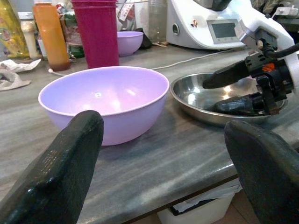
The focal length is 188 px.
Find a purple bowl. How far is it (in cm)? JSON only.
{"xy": [105, 100], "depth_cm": 26.9}
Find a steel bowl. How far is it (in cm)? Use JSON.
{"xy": [196, 95], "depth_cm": 30.2}
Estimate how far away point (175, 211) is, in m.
0.660
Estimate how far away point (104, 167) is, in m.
0.189
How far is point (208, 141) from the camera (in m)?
0.221
